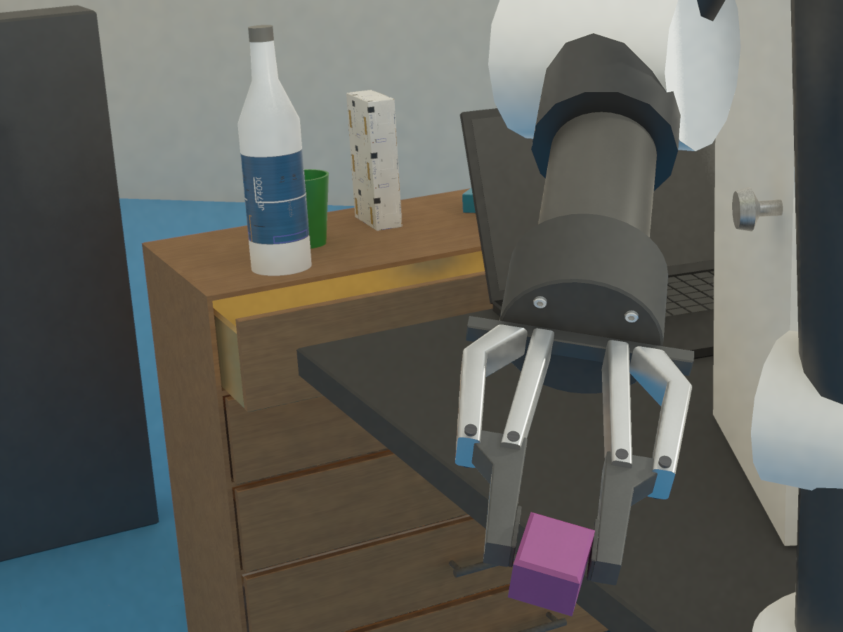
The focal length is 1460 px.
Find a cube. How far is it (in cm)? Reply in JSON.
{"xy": [551, 564], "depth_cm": 47.0}
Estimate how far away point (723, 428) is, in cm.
113.4
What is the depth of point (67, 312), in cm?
240.7
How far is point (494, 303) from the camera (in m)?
1.46
